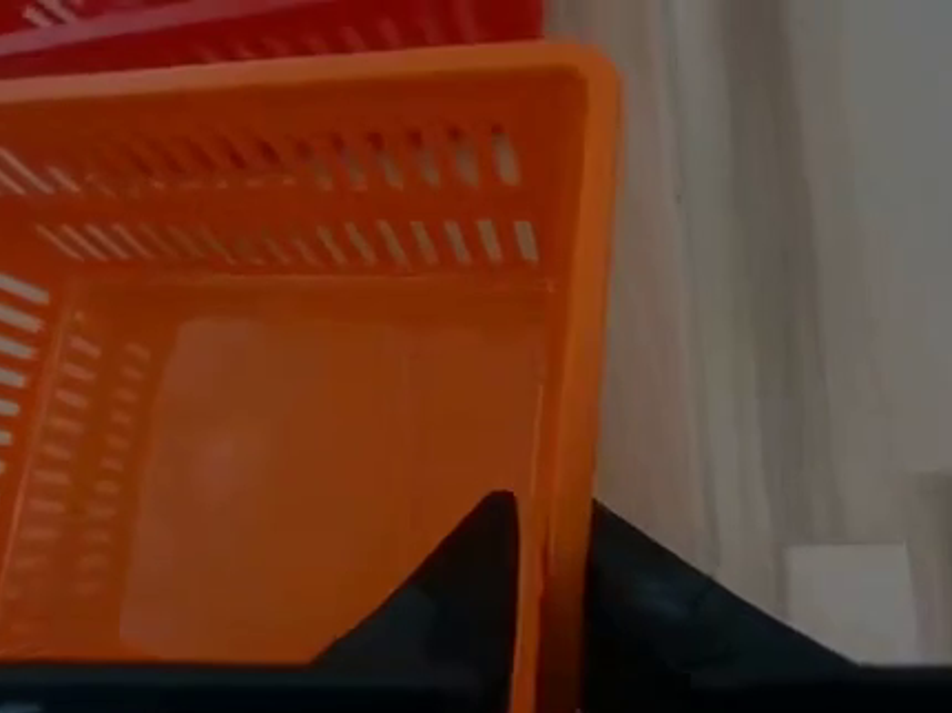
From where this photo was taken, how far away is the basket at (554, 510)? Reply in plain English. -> 0.088 meters from the camera.
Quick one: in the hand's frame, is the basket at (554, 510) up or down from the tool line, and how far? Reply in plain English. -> Approximately 0.013 meters up.
